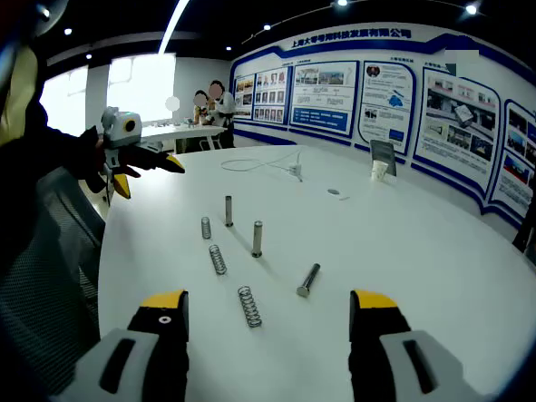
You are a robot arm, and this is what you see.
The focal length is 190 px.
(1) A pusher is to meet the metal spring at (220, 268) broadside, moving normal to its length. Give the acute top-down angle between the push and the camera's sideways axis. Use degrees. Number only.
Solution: 30
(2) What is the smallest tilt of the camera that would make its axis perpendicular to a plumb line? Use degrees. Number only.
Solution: 26
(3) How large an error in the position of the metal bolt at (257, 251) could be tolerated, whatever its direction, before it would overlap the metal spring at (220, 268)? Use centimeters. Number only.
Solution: 4.6
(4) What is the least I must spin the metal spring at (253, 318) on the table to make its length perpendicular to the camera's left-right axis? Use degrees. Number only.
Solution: 22
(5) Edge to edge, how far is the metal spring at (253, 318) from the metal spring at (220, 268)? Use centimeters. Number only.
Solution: 3.6
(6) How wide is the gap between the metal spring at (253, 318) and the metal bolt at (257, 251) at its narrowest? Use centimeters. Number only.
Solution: 6.5
